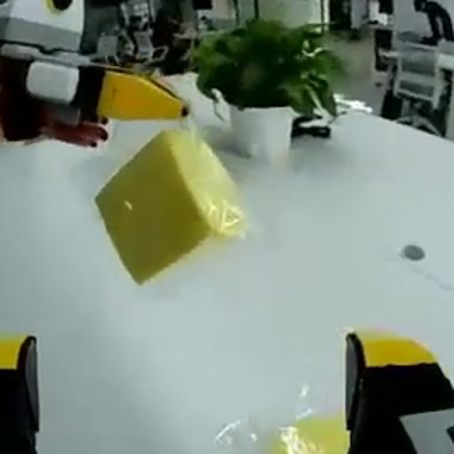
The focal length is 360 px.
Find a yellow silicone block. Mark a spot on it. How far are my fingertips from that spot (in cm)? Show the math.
Where the fingertips would meet: at (219, 329), depth ≈ 12.8 cm
Yellow silicone block: at (174, 198), depth ≈ 20.5 cm
Forward = object depth − fingertip depth = 20.5 − 12.8 = 7.7 cm
Right of the fingertips ≈ -2.0 cm
Down from the fingertips ≈ -4.7 cm
Total distance = √(forward² + right² + down²) = √(7.7² + (-2.0)² + (-4.7)²) = 9.2 cm
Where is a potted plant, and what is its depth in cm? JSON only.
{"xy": [272, 70], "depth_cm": 69.2}
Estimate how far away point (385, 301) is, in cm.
39.5
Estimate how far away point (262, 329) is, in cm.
39.0
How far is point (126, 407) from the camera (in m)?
0.307
